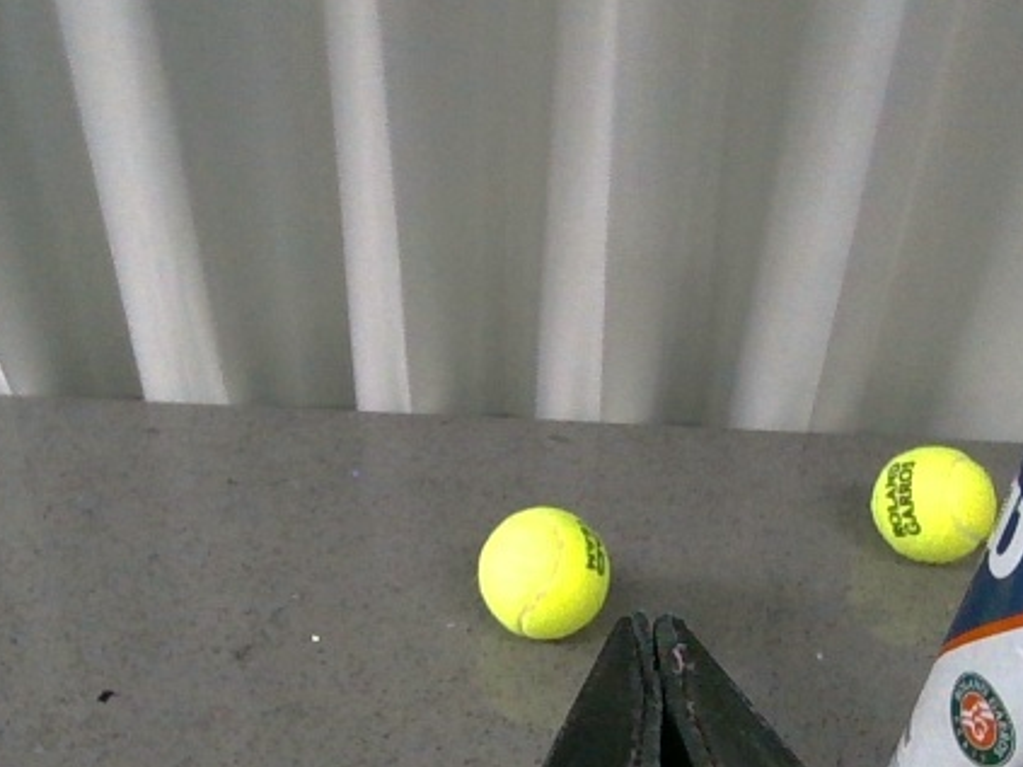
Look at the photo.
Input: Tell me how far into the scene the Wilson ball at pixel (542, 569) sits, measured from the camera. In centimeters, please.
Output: 47.2
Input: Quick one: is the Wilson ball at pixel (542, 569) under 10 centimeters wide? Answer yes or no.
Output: Yes
